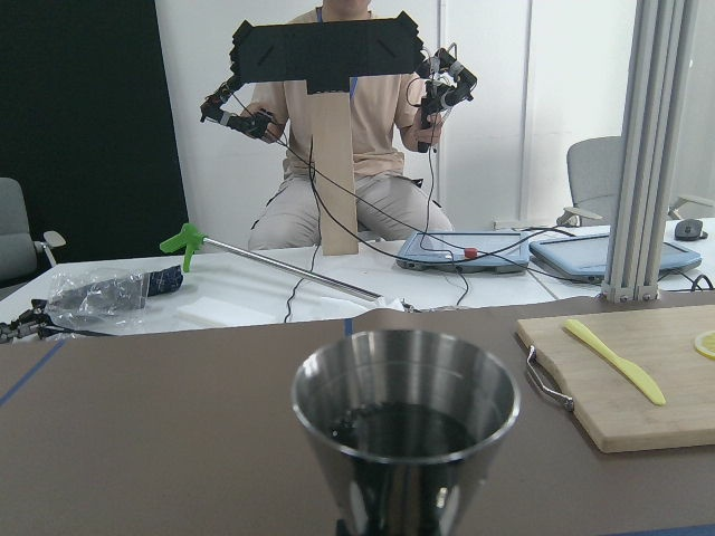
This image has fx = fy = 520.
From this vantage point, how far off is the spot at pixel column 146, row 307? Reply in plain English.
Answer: Relative to the camera, the spot at pixel column 146, row 307 sits at a depth of 42.2 inches.
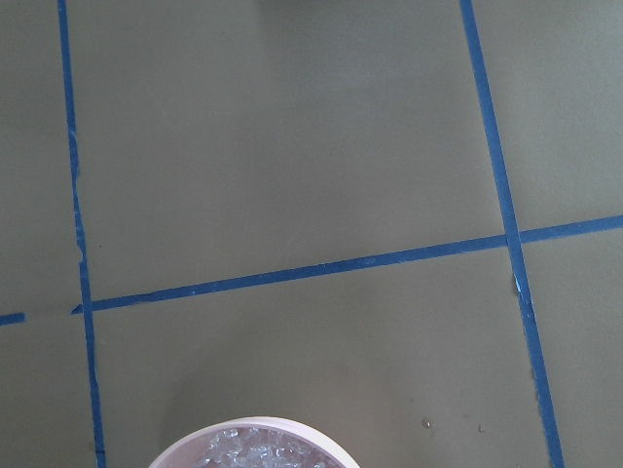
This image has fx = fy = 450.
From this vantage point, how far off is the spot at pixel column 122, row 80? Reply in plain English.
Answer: Relative to the camera, the spot at pixel column 122, row 80 sits at a depth of 18.1 inches.
